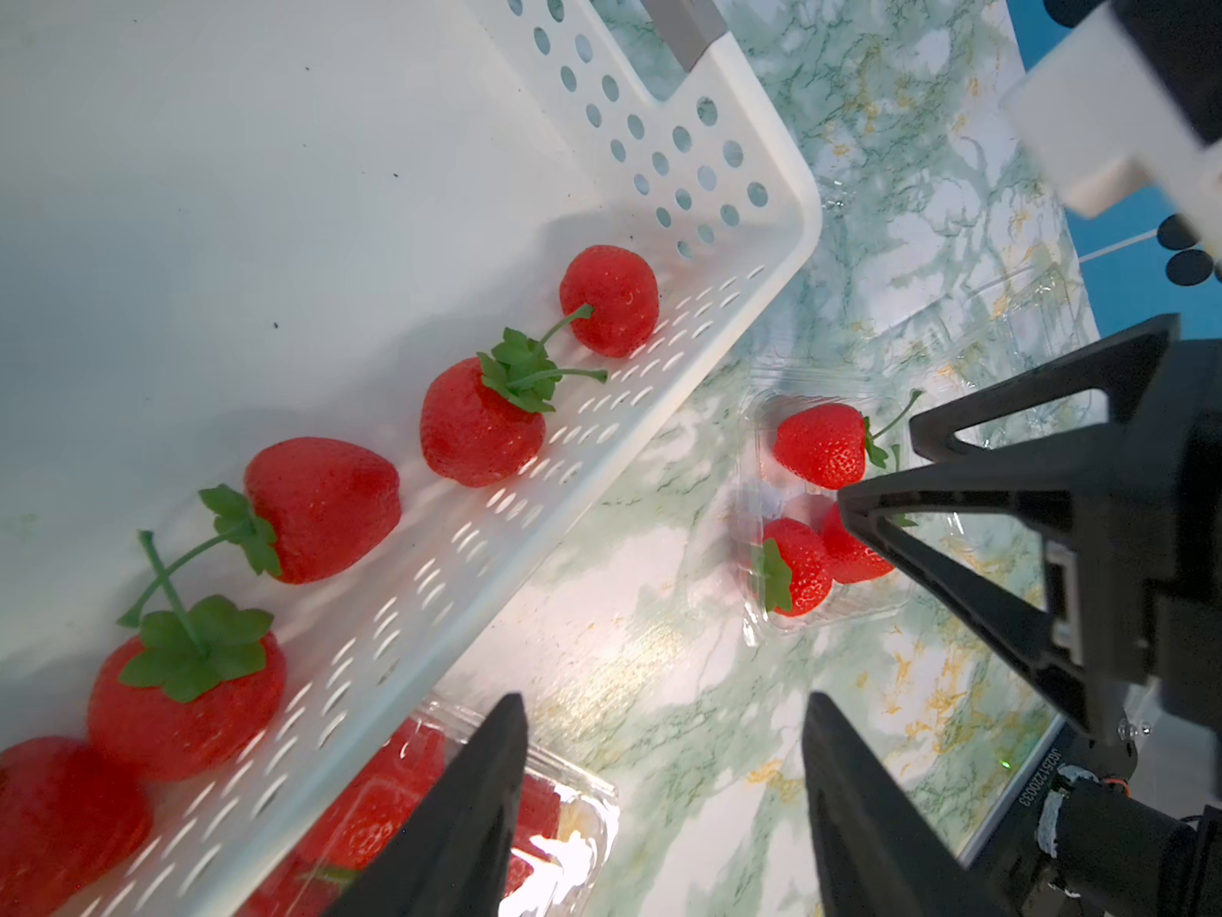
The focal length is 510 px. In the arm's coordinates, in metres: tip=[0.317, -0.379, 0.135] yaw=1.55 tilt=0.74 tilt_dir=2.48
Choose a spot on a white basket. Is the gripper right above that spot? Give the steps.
White basket: pixel (690, 158)
Going straight down, the gripper lands at: (508, 603)
Error right in the picture ≈ 0.047 m
Error up in the picture ≈ 0.149 m
Picture right, in the arm's axes = (cos(yaw), sin(yaw)) = (cos(1.55), sin(1.55)) = (0.021, 1.000)
Picture up, in the arm's axes = (-sin(yaw), cos(yaw)) = (-1.000, 0.021)
Move = error right × picture right + error up × picture up = 0.047 × (0.021, 1.000) + 0.149 × (-1.000, 0.021) = (-0.148, 0.050) m
New position = tip + move = (0.317, -0.379) + (-0.148, 0.050) = (0.169, -0.329) m
Length of the move = √((-0.148)² + 0.050²) = 0.156 m
Lined up (within 0.02 m)? 0.156 ≥ 0.02, so no
